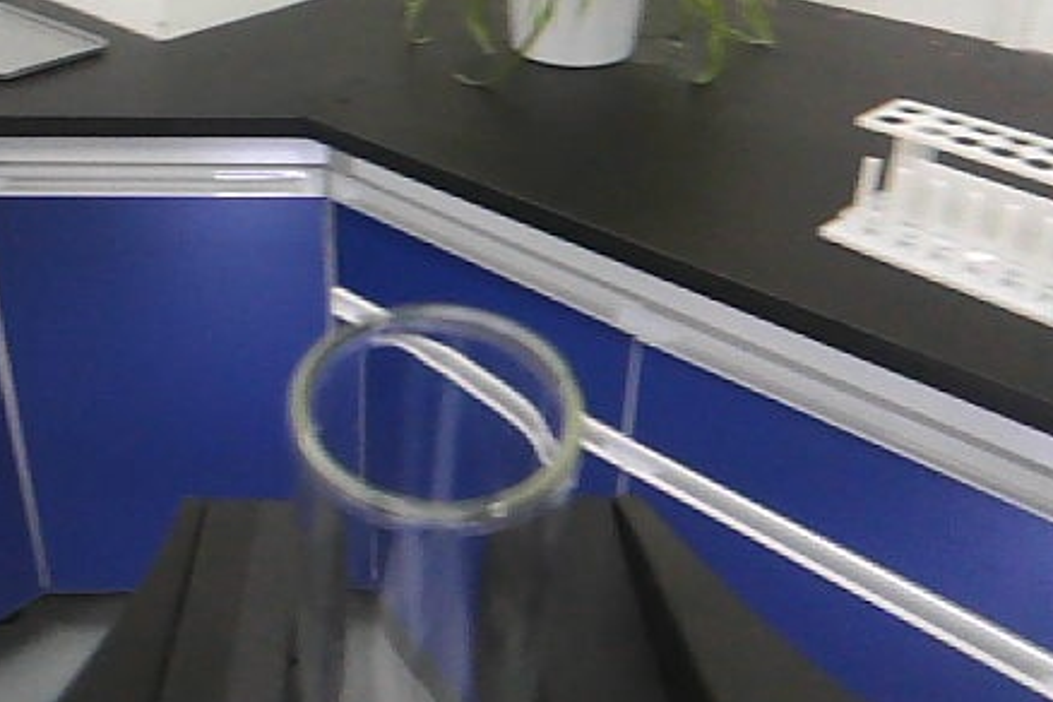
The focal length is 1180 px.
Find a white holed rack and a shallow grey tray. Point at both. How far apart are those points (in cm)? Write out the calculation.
White holed rack: at (1025, 251), depth: about 89.1 cm
Shallow grey tray: at (1, 39), depth: about 136.8 cm
Difference across the image: about 95.7 cm
Depth difference = 136.8 - 89.1 = 47.7 cm
Straight-line distance = sqrt(difference across the image^2 + depth difference^2) = sqrt(95.7^2 + 47.7^2) = 106.9 cm
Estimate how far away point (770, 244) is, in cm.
95.9
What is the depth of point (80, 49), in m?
1.337
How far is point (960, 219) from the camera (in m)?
0.918
